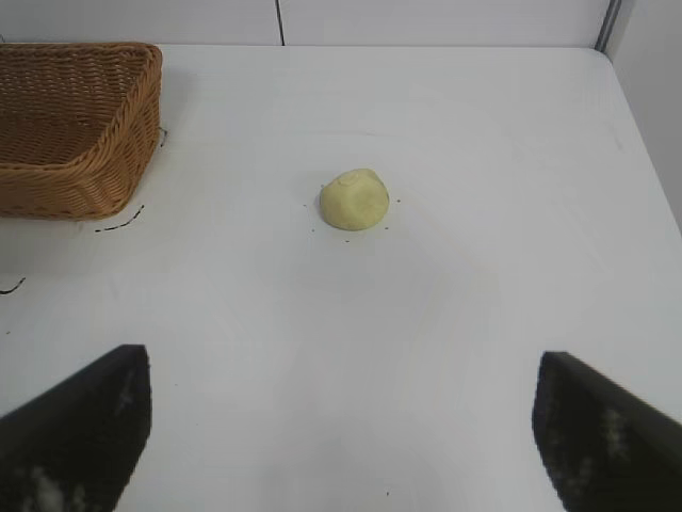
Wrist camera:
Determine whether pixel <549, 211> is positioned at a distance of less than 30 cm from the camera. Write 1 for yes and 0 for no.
0
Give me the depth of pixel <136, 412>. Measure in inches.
4.4 in
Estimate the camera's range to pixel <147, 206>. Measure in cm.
50.8 cm
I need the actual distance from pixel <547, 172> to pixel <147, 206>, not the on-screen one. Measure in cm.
38.0 cm
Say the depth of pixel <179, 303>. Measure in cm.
43.4 cm
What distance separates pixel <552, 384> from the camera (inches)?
4.5 in
